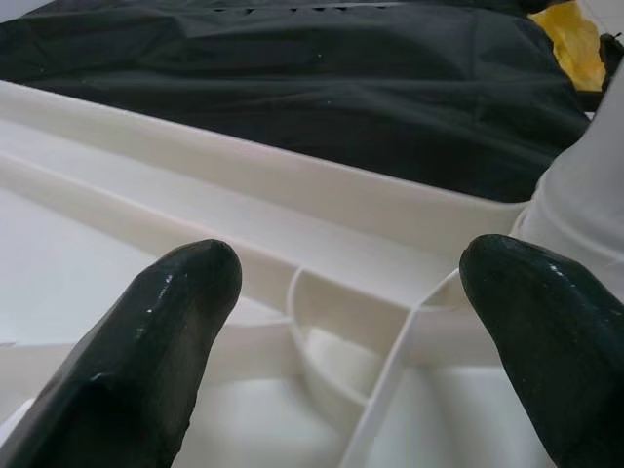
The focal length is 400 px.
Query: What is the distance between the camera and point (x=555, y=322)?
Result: Roughly 67 mm.
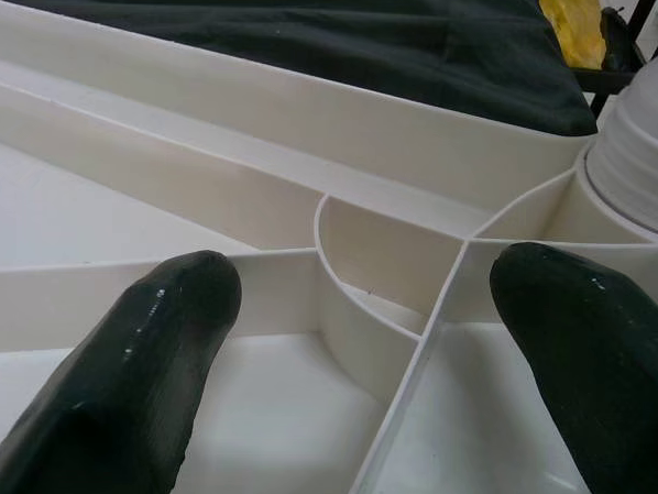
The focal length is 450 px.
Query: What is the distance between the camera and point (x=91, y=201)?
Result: Roughly 187 mm.
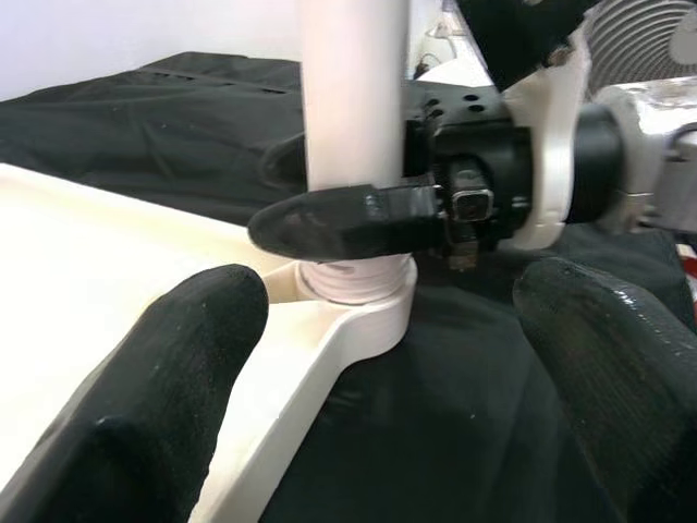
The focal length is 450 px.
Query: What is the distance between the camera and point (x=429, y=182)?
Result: Roughly 156 mm.
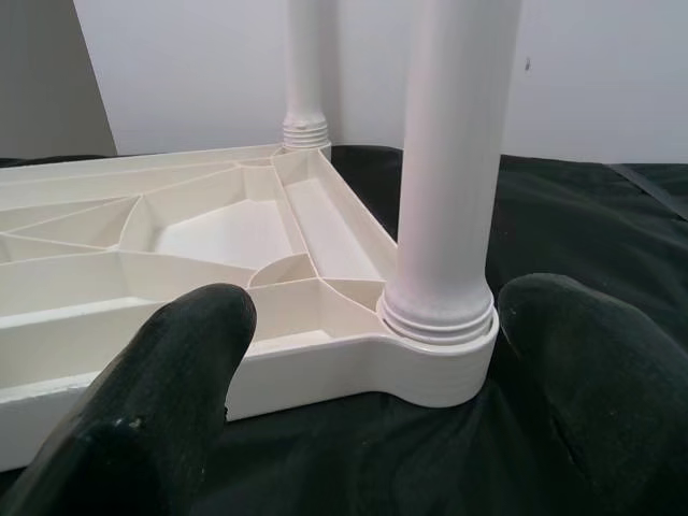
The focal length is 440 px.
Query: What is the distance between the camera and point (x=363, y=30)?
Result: Roughly 471 mm.
